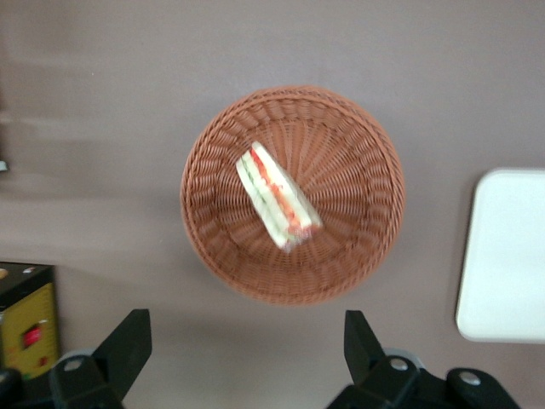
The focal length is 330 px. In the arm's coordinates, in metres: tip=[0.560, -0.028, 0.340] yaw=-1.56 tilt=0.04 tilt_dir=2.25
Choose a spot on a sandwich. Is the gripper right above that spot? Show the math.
Sandwich: pixel (290, 219)
Where the gripper would land: (268, 217)
Gap right in the picture ≈ 0.025 m
Gap up in the picture ≈ 0.001 m
Picture right, in the arm's axes = (cos(yaw), sin(yaw)) = (cos(-1.56), sin(-1.56)) = (0.011, -1.000)
Picture up, in the arm's axes = (-sin(yaw), cos(yaw)) = (1.000, 0.011)
Move = gap right · picture right + gap up · picture up = 0.025 · (0.011, -1.000) + 0.001 · (1.000, 0.011) = (0.001, -0.025) m
Goal = tip + move = (0.560, -0.028) + (0.001, -0.025) = (0.561, -0.053) m
Length of the move = √(0.001² + (-0.025)²) = 0.025 m
Lined up (within 0.02 m)? 0.025 ≥ 0.02, so no
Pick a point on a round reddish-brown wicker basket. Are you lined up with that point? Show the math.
Round reddish-brown wicker basket: pixel (337, 152)
Where the gripper would land: (268, 217)
Gap right in the picture ≈ 0.093 m
Gap up in the picture ≈ 0.071 m
Picture right, in the arm's axes = (cos(yaw), sin(yaw)) = (cos(-1.56), sin(-1.56)) = (0.011, -1.000)
Picture up, in the arm's axes = (-sin(yaw), cos(yaw)) = (1.000, 0.011)
Move = gap right · picture right + gap up · picture up = 0.093 · (0.011, -1.000) + 0.071 · (1.000, 0.011) = (0.072, -0.092) m
Goal = tip + move = (0.560, -0.028) + (0.072, -0.092) = (0.632, -0.120) m
Length of the move = √(0.072² + (-0.092)²) = 0.117 m
Lined up (within 0.02 m)? 0.117 ≥ 0.02, so no
